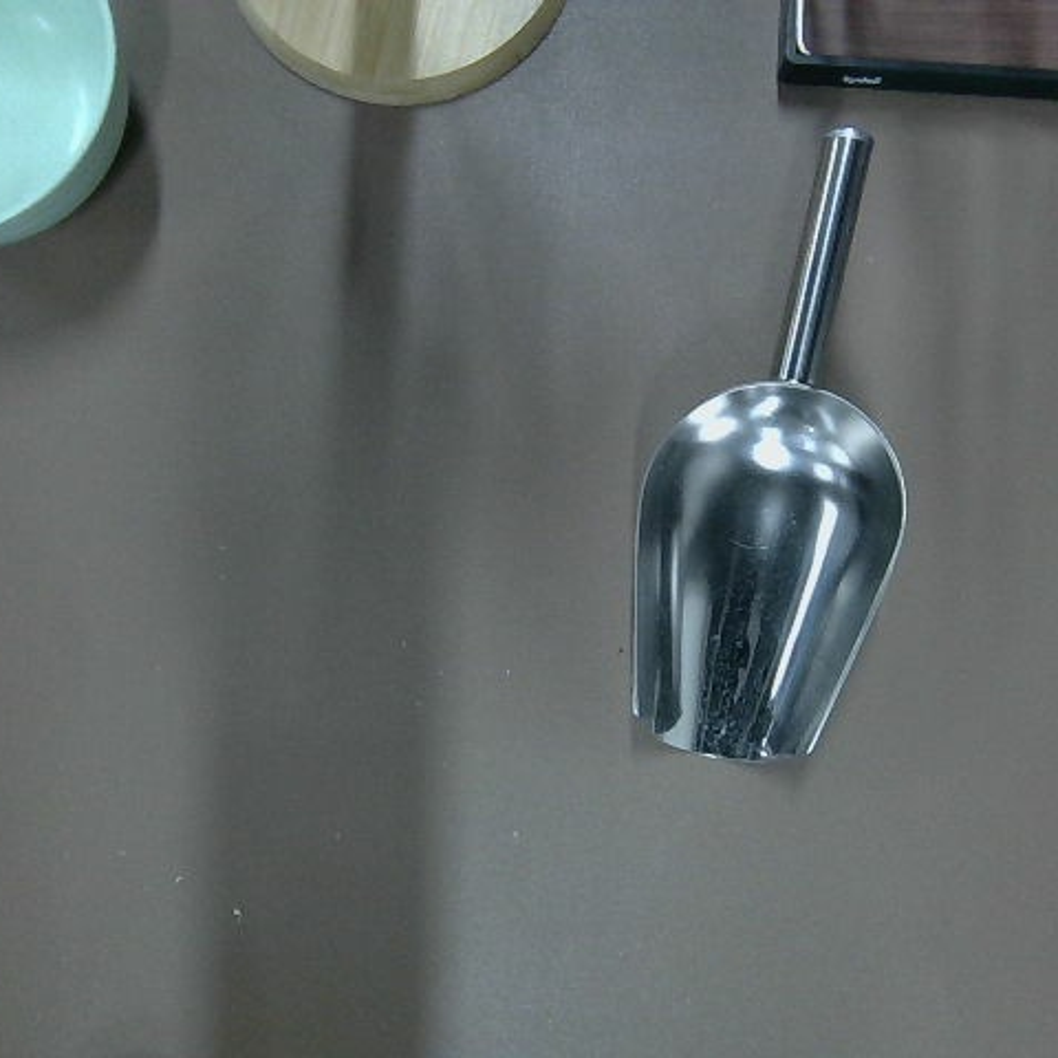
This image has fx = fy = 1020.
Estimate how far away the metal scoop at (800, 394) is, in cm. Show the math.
True size ≈ 23.8 cm
Edges: (710, 756), (865, 135)
Size in the image = √((865 - 710)² + (756 - 135)²) = 640 px
Distance = focal length × true size / size in the image = 1020 × 23.8 / 640 = 37.9 cm
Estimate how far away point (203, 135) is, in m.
0.42
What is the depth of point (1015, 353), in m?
0.42
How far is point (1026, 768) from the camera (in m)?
0.41
